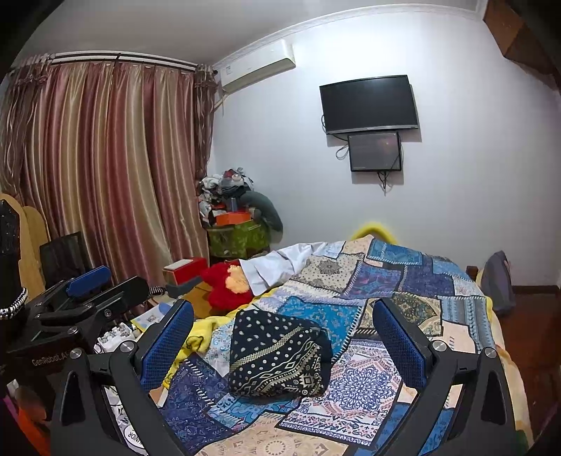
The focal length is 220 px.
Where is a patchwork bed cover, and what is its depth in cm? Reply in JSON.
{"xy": [336, 290], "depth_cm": 77.8}
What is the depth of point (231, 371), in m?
0.405
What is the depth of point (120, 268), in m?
1.397
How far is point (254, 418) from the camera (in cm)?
30.9
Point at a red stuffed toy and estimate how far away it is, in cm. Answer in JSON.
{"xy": [230, 292], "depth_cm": 80.8}
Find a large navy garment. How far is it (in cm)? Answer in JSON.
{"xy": [279, 355], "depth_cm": 42.7}
